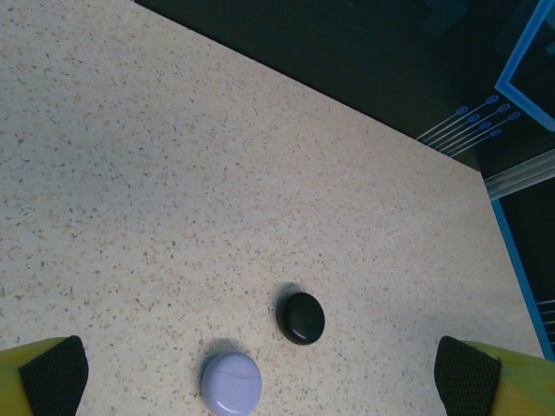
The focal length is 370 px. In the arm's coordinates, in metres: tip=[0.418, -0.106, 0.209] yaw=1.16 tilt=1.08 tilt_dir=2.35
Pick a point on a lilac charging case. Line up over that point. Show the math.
Lilac charging case: pixel (232, 381)
Where the gripper would land: (90, 390)
Offset right in the image ≈ 0.095 m
Offset up in the image ≈ 0.009 m
Image right, in the arm's axes = (cos(yaw), sin(yaw)) = (cos(1.16), sin(1.16)) = (0.399, 0.917)
Image up, in the arm's axes = (-sin(yaw), cos(yaw)) = (-0.917, 0.399)
Move = offset right * image right + offset up * image up = 0.095 * (0.399, 0.917) + 0.009 * (-0.917, 0.399) = (0.030, 0.091) m
Target = tip + move = (0.418, -0.106) + (0.030, 0.091) = (0.448, -0.015) m
Distance to move = sqrt(0.030^2 + 0.091^2) = 0.096 m
Already lined up (within 0.02 m)? 0.096 >= 0.02, so no
